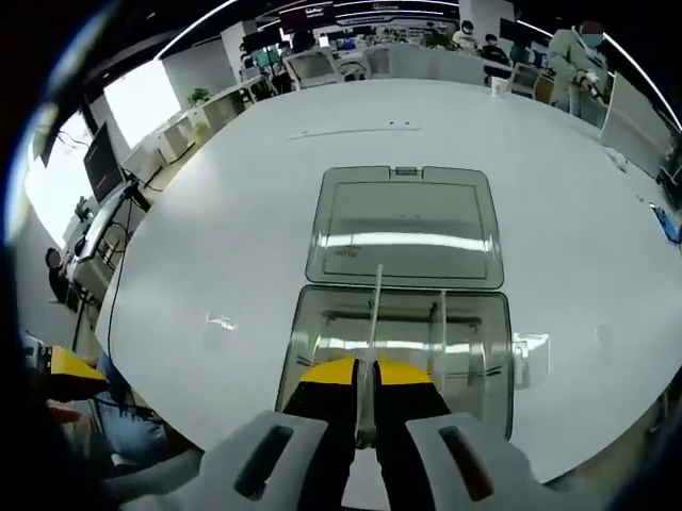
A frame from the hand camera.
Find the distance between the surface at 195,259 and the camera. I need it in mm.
282

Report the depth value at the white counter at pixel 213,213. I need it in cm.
34

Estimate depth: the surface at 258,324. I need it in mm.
212

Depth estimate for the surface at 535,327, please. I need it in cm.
17

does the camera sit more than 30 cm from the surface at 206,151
Yes

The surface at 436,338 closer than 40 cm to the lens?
Yes

